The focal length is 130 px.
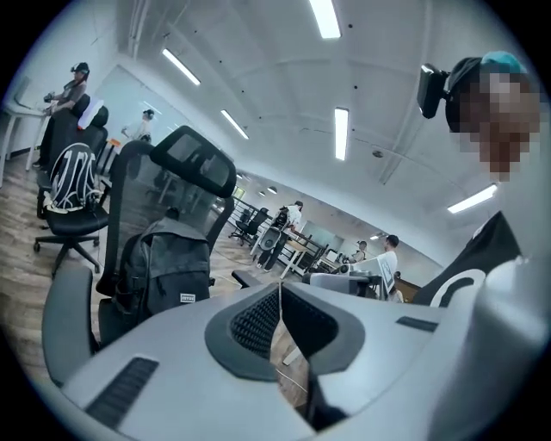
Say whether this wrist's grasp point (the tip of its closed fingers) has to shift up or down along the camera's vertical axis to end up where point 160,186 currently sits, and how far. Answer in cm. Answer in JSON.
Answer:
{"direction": "up", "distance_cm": 17.4}

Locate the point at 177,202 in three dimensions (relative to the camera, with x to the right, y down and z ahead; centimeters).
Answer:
(-39.4, -6.8, 44.0)

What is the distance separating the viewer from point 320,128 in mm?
2949

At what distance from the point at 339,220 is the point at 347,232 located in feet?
1.706

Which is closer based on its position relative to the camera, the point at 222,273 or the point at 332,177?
the point at 222,273

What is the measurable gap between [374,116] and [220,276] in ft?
12.600

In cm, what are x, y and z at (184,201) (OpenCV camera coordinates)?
(-37.8, -7.7, 46.3)

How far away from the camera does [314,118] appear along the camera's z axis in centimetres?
271.5

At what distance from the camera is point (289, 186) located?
13.680 feet

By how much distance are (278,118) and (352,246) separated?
491.8 centimetres

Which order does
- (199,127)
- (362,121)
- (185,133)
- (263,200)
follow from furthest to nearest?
(263,200) → (199,127) → (362,121) → (185,133)

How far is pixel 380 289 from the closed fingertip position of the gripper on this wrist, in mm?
178

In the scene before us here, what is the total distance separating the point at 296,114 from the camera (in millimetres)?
2869

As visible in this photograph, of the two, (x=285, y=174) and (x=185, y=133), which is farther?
(x=285, y=174)

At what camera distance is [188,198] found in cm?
47.7

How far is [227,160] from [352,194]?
374.9 cm

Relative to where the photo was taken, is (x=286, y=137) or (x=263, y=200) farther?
(x=263, y=200)

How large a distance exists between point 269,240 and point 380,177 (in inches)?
132.33

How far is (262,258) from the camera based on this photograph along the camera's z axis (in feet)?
8.683

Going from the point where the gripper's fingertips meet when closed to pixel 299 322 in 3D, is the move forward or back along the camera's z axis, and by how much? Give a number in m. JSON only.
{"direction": "back", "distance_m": 0.028}

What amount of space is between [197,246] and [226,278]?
1510 mm

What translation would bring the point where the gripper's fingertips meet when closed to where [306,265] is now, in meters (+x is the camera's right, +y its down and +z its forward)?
(0.822, 1.231, 3.366)

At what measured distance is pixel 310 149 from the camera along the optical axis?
369.9cm

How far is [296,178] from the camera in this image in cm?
407.6

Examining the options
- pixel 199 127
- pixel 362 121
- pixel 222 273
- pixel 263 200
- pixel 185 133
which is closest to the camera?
pixel 185 133

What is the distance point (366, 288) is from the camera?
17.8 cm

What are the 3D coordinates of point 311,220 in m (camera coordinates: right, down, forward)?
(1.291, 0.037, 4.844)
